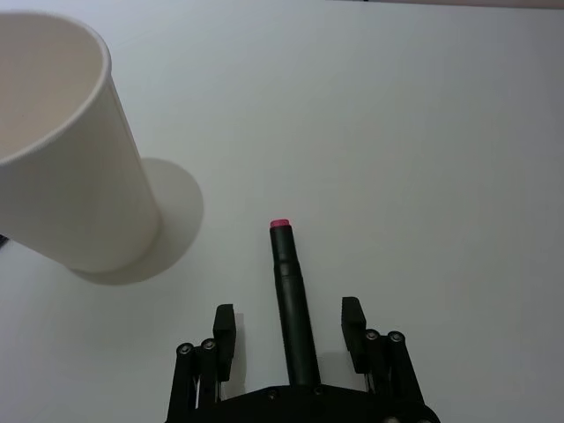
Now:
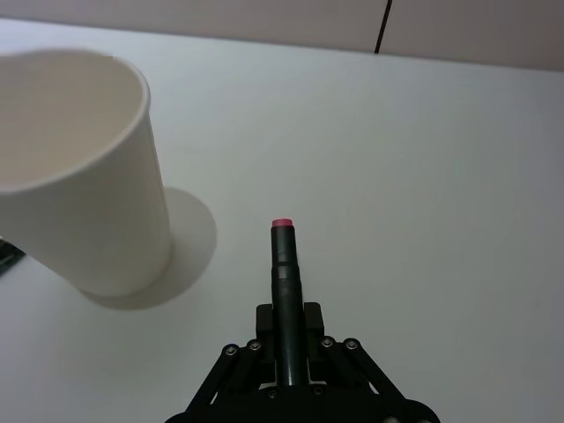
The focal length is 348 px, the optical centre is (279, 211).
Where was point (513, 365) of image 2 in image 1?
[505, 321]
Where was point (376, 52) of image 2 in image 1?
[366, 1]
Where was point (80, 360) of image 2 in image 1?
[75, 337]
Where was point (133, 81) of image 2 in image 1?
[95, 44]
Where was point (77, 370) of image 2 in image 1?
[73, 346]
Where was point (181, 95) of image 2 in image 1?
[160, 58]
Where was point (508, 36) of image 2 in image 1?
out of view
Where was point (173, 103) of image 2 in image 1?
[151, 67]
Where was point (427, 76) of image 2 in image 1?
[422, 24]
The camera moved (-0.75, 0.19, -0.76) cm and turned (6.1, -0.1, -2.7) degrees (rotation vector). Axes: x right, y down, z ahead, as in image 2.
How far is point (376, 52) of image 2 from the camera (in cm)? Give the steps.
In image 1: (366, 1)
Lens distortion: small
Corrected for the turn = (366, 1) rotated by (-6.1, 0.1, 2.7) degrees = (370, 53)
Parallax in x = 370 − 376 = -6 px, too small to triangulate
Depth ≈ 39.1 cm
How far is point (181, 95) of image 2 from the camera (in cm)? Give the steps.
In image 1: (160, 58)
Lens distortion: small
Corrected for the turn = (160, 58) rotated by (-6.1, 0.1, 2.7) degrees = (172, 95)
Parallax in x = 172 − 181 = -9 px, too small to triangulate
Depth ≈ 33.5 cm
